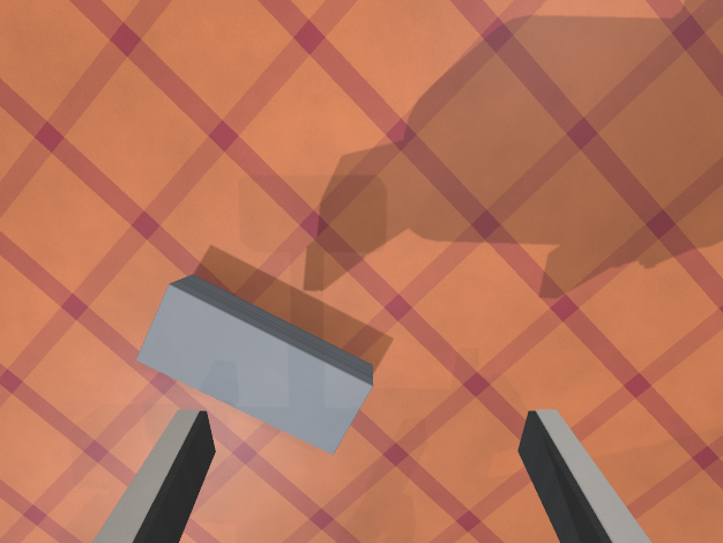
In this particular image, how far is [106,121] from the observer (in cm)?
16.7

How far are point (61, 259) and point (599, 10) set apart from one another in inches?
10.67

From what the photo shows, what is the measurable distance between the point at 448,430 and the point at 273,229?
0.450 ft

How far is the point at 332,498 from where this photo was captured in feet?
0.658

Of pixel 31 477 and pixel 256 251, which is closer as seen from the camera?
pixel 256 251

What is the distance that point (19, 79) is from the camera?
0.540 ft

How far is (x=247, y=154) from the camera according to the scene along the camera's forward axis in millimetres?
169

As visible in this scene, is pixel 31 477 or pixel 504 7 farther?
pixel 31 477

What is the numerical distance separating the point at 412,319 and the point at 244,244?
0.090 metres

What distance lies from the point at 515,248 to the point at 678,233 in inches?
2.98

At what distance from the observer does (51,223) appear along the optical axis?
6.93 inches

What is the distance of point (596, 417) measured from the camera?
0.190 m

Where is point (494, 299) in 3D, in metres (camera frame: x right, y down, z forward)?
(0.065, 0.014, 0.179)

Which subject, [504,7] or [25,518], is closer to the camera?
[504,7]

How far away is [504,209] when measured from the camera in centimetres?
17.2

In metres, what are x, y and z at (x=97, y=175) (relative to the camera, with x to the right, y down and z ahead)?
(-0.124, -0.045, 0.172)

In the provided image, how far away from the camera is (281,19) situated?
0.521ft

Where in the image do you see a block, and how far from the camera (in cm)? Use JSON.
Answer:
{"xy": [256, 362], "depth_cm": 16.3}
